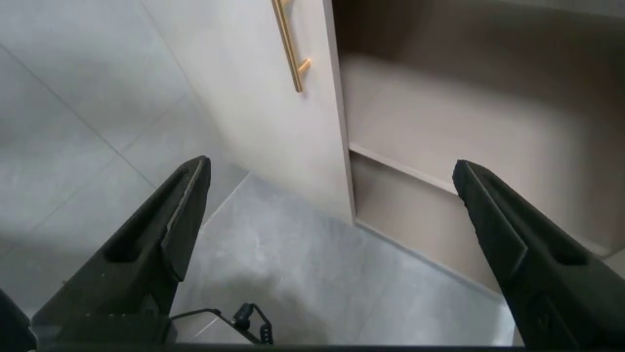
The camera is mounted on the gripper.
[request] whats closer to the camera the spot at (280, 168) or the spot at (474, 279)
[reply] spot at (474, 279)
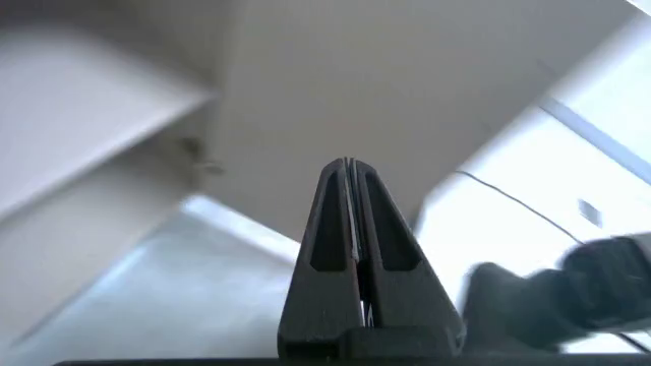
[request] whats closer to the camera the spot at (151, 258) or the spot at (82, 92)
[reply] spot at (82, 92)
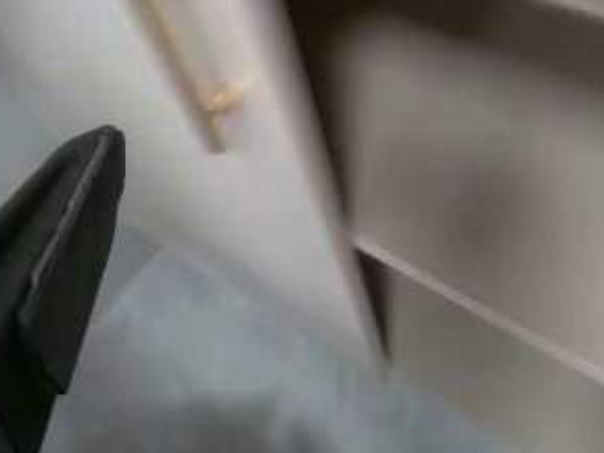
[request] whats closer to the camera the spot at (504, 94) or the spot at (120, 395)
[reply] spot at (504, 94)
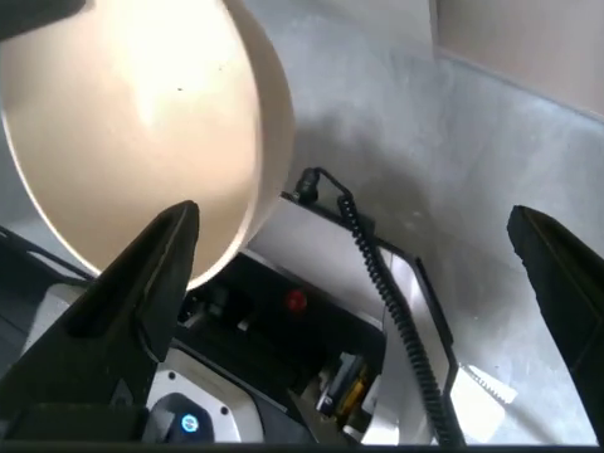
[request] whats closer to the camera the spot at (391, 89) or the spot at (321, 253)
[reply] spot at (321, 253)
